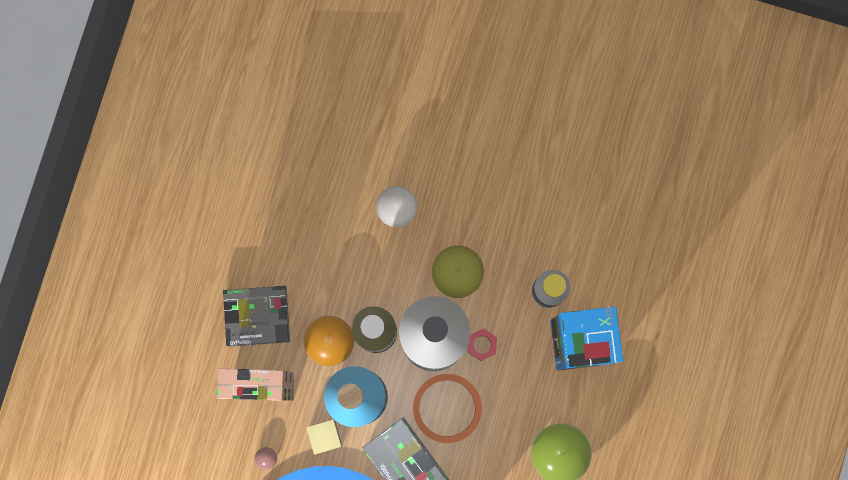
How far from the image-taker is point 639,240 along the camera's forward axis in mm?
2173

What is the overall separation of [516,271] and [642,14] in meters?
0.404

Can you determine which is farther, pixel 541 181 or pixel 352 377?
pixel 541 181

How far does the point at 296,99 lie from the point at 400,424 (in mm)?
519

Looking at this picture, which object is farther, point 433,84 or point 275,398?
point 433,84

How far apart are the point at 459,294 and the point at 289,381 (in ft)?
0.839

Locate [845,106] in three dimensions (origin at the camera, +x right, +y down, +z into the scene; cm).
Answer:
(58.9, -18.6, 219.2)

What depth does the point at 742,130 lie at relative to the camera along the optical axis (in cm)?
218.8

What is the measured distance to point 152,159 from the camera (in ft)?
7.165

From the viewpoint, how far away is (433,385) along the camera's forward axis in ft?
7.060

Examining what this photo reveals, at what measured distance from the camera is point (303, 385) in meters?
2.152

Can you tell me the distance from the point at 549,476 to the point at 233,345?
460 mm

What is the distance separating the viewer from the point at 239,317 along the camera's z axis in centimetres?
213.3

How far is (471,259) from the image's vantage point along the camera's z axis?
2.110 metres

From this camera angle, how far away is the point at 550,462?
2.071 meters

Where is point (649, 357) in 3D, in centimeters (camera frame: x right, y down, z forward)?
(31.0, 16.1, 215.6)
